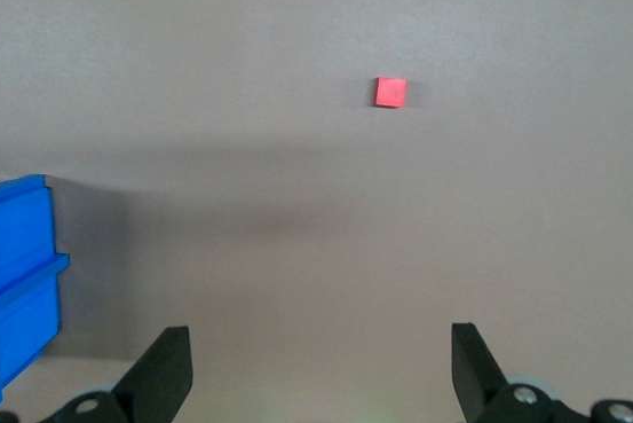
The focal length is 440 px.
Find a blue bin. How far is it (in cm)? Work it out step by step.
Pixel: (22, 261)
Opposite edges: (25, 178), (25, 367)
Apparent size = 367 - 178 = 189 px
Physical size: about 24.8 cm
Distance = focal length * physical size / apparent size = 440 * 24.8 / 189 = 57.7 cm
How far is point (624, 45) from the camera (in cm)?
58.7
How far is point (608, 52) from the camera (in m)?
0.588
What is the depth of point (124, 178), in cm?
61.5
